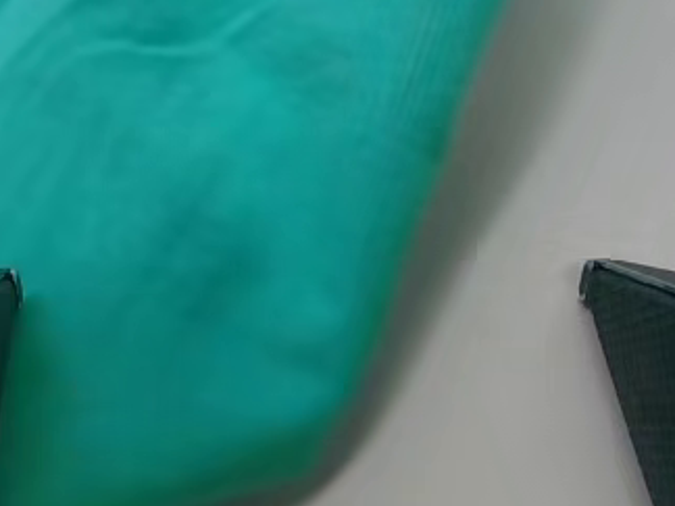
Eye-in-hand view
Depth comparison of the spot at pixel (363, 380) and the spot at pixel (251, 348): the farther is the spot at pixel (363, 380).
The spot at pixel (455, 103) is at a depth of 10.4 centimeters.
Measured from the camera, the spot at pixel (382, 490) is 11.4 centimeters away.
From the viewpoint of this photo, the spot at pixel (336, 19) is 10.2 centimeters away.
As the crow flies, the spot at pixel (251, 348) to the spot at pixel (455, 103) is 3.9 centimeters.
From where the picture was taken, the spot at pixel (413, 396) is about 11.8 centimeters away.
